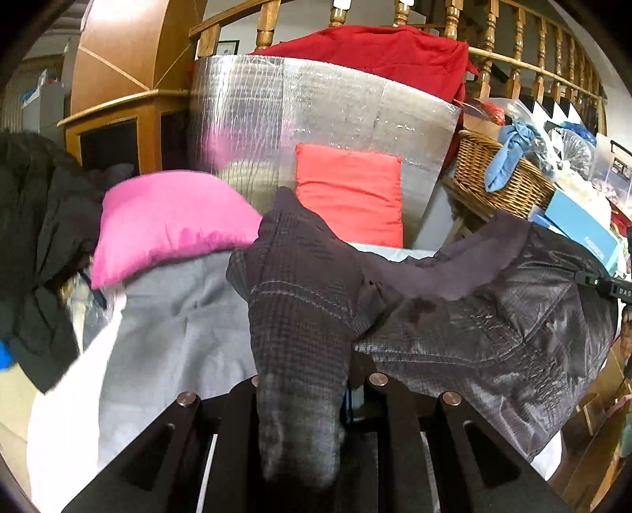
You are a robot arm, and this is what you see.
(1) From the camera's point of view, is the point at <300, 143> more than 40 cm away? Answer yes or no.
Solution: yes
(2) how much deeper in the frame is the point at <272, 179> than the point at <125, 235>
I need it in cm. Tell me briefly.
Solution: 56.9 cm, approximately.
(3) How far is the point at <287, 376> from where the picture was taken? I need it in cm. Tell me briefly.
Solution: About 6.6 cm from the camera.
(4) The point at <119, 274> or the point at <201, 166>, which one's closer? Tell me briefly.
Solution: Closer: the point at <119, 274>
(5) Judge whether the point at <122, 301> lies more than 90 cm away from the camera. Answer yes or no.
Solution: no
